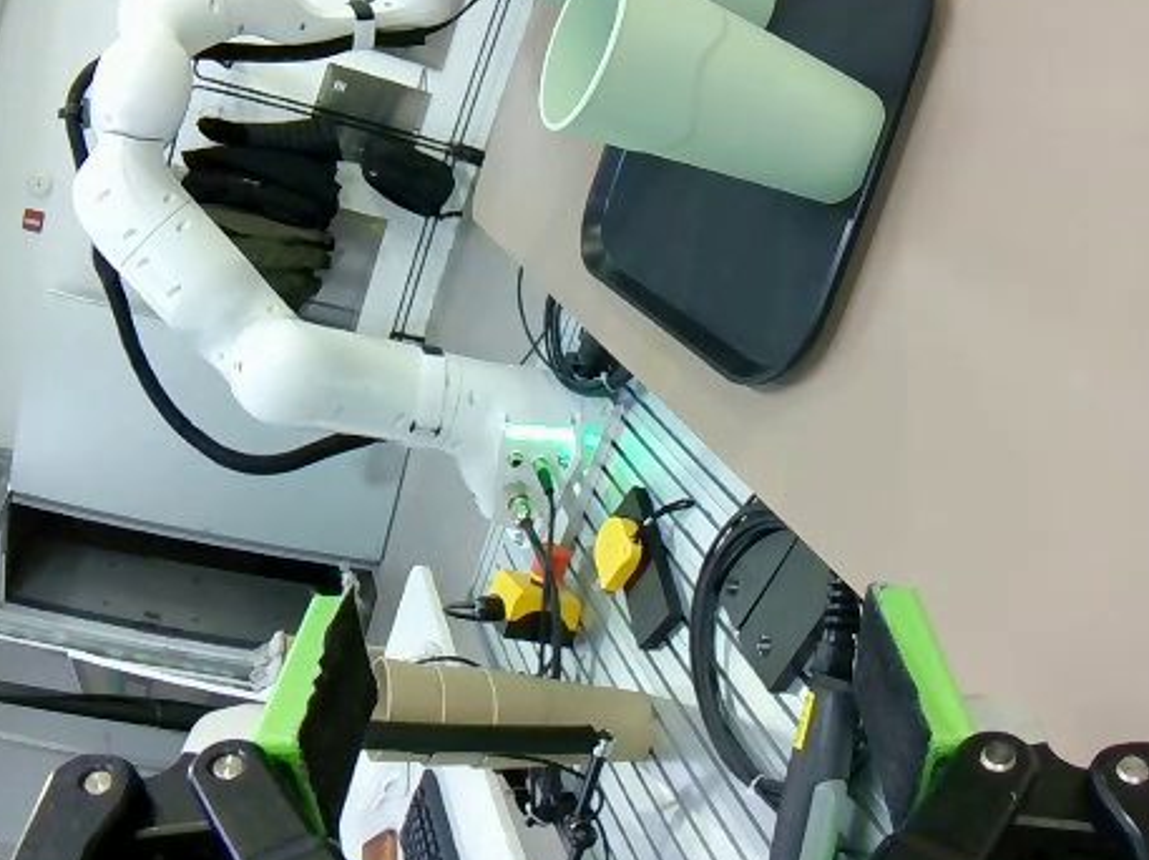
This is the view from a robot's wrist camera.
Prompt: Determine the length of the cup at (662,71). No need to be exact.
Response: 17 cm or so.

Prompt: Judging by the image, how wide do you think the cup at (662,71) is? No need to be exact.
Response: roughly 7 cm

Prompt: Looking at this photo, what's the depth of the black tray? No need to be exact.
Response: Maybe 55 cm.

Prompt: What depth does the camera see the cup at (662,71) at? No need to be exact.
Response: That's 37 cm.

